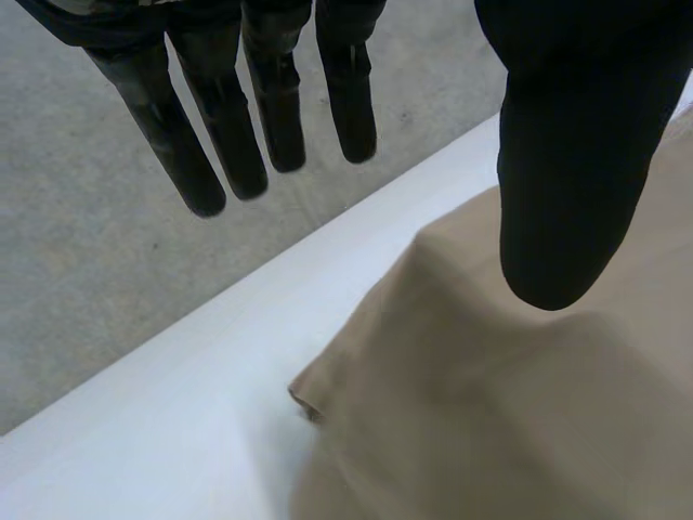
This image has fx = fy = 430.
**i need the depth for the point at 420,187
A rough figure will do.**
Around 62 centimeters

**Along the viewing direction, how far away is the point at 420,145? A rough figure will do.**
Around 70 centimeters

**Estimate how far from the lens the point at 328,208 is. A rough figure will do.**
Around 65 centimeters

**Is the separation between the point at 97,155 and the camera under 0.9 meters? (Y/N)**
Y

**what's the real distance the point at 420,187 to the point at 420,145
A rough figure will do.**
Around 12 centimeters

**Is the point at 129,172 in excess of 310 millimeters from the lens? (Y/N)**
Y

